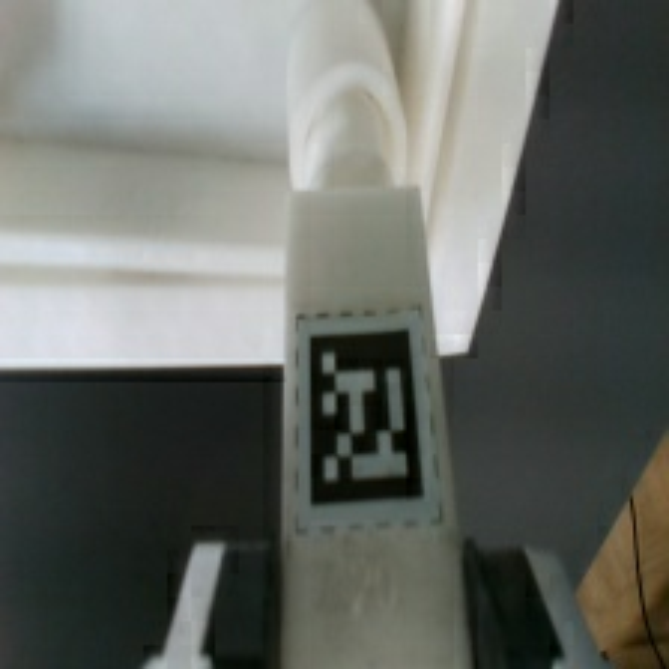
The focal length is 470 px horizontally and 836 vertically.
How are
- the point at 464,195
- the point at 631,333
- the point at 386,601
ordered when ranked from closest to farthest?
the point at 386,601, the point at 464,195, the point at 631,333

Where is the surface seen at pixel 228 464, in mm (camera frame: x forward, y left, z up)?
(228, 54, -37)

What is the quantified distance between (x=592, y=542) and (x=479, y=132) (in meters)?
0.234

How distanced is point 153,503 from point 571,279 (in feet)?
0.665

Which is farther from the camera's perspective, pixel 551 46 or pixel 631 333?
pixel 631 333

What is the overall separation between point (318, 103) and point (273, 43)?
0.138 feet

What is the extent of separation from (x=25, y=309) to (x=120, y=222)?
1.30 inches

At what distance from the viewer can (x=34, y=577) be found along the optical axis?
0.815 ft

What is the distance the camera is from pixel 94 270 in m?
0.142

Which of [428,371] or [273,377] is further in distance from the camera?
[273,377]

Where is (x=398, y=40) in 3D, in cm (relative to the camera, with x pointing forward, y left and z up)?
(15.0, -1.9, 5.2)

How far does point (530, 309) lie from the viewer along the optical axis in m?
0.208

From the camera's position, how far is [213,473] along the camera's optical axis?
22.9 cm

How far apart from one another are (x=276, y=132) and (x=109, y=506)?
0.145 m

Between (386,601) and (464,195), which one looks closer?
(386,601)

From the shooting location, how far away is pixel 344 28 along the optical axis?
0.133 meters

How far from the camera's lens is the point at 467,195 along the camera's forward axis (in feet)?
0.473

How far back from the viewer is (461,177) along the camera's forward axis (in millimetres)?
141

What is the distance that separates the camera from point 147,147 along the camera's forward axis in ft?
0.508

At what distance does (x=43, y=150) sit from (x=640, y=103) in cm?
20.4

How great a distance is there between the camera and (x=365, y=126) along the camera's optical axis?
0.102m

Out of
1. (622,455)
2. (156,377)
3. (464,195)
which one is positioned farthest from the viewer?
(622,455)

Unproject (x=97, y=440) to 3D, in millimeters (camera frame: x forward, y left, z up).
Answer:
(210, 107, -28)
